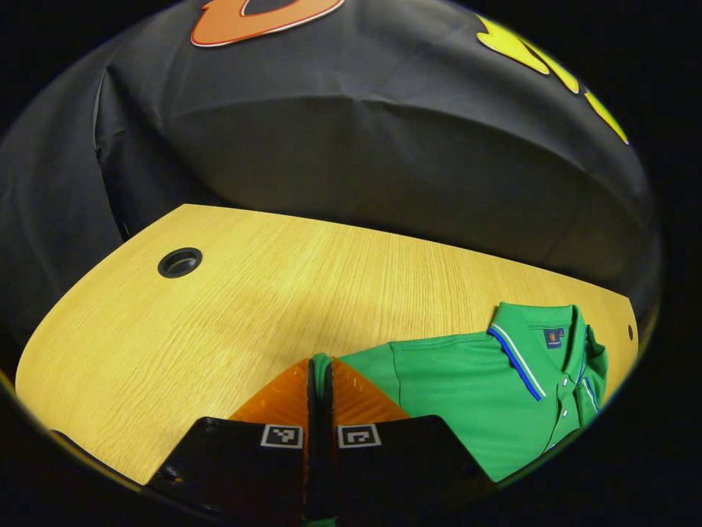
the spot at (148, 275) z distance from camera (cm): 16.9
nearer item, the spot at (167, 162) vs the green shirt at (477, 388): green shirt at (477, 388)
